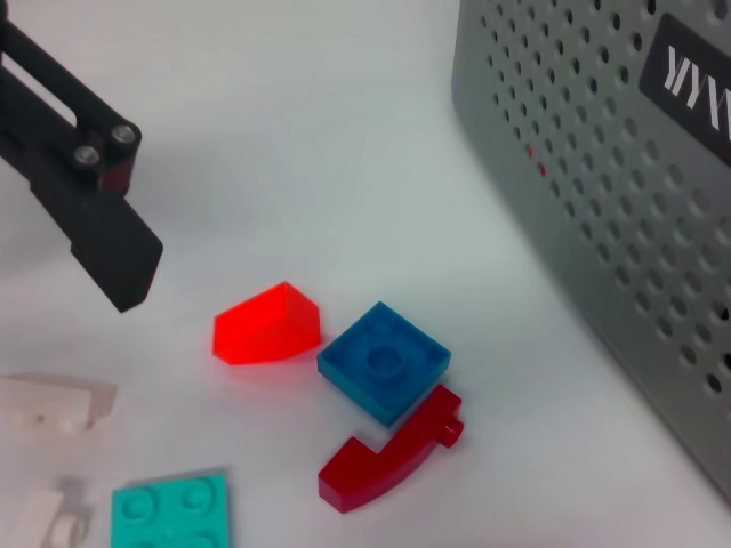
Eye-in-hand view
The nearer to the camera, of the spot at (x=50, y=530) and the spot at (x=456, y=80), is the spot at (x=50, y=530).
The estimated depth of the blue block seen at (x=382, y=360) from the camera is 0.229m.
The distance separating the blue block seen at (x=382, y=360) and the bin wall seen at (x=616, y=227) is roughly 0.085m.
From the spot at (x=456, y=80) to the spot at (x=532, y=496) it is 0.179m.
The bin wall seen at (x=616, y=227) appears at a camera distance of 0.215m.
